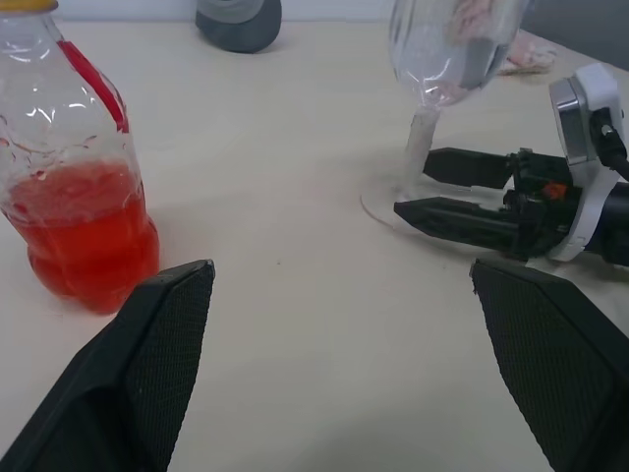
Point (601, 211) is at a depth of 23 cm.
The z-distance from the camera to point (392, 240) is 27 cm.
Measured from the camera, point (428, 249) is 26 cm away.
Point (111, 176) lies at roughly 17 cm from the camera.
The range from the camera to point (446, 173) is 30 cm.
In this image, the depth of point (169, 403) is roughly 7 cm.
Relative to the camera, point (575, 359) sits at a depth of 7 cm.
